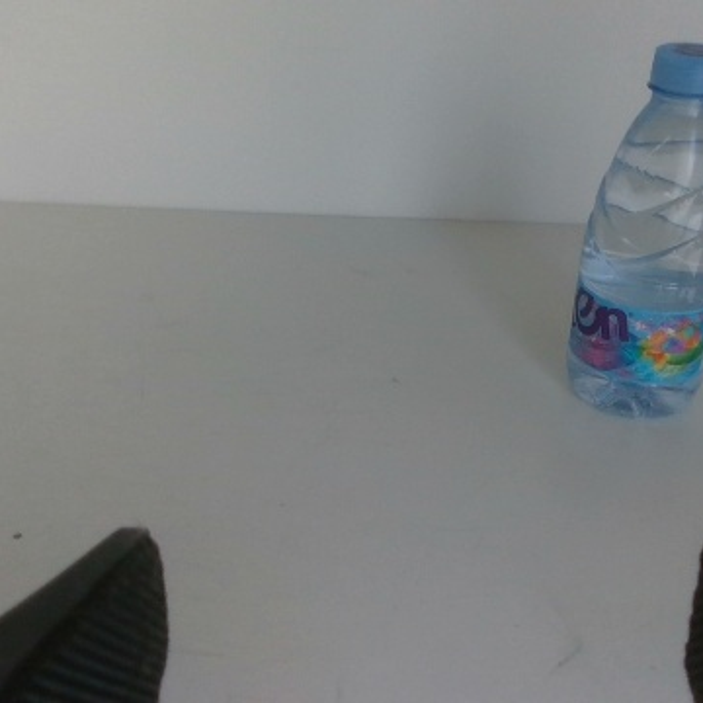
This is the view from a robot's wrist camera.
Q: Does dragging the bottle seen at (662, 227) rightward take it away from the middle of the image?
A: yes
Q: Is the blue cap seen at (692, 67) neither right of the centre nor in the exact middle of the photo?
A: no
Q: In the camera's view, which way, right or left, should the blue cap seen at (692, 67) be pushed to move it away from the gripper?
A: right
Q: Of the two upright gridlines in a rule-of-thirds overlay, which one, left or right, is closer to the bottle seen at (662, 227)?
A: right
